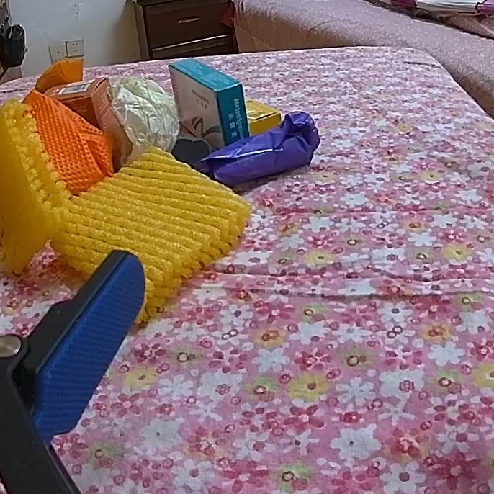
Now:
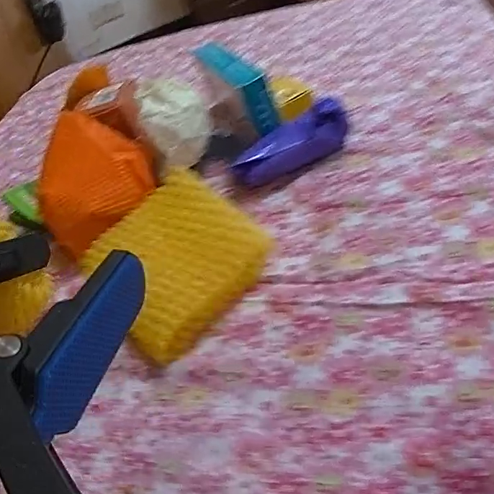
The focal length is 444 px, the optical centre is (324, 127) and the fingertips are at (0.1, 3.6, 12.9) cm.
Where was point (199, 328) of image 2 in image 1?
[152, 307]
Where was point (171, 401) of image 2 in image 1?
[111, 380]
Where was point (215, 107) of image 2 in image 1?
[183, 120]
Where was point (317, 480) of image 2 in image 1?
[281, 468]
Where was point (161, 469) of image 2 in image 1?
[93, 452]
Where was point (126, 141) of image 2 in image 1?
[93, 127]
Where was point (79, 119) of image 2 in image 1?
[49, 100]
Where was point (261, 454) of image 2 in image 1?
[215, 440]
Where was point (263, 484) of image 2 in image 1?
[217, 473]
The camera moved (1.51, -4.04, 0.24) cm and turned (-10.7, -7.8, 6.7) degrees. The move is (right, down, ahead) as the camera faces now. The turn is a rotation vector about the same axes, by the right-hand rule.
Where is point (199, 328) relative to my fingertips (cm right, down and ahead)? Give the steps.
In image 1: (152, 307)
Lens distortion: significant, but it mostly cancels in the depth
Corrected for the turn = (152, 307) rotated by (10.7, 7.8, -6.7) degrees = (241, 225)
Parallax in y = 225 - 328 = -103 px
Pixels from centre = 225 - 127 = 98 px
Depth = (focal length * move down - pixels from centre * move ahead) / parallax = (444 * (-4.04) - 98 * 0.24) / (-103) = (-1793.76 - 23.52) / (-103) = -1817.28 / (-103) = 17.6 cm
Right of the camera ~ -5.5 cm
Down from the camera ~ 8.9 cm
Offset = (right, down, depth) - fingertips = (-5.5, 8.9, 17.6) - (0.1, 3.6, 12.9) = (-5.6, 5.3, 4.7) cm
Would closing now pinch that exact spot? no
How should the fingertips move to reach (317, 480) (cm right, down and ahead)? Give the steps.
In image 1: (281, 468)
Lens distortion: too large to triangulate
Depth by eye ~ 11.4 cm
Right of the camera ~ -0.2 cm
Down from the camera ~ 11.9 cm
Offset = (right, down, depth) - fingertips = (-0.2, 11.9, 11.4) - (0.1, 3.6, 12.9) = (-0.3, 8.3, -1.5) cm
Would closing now pinch that exact spot? no
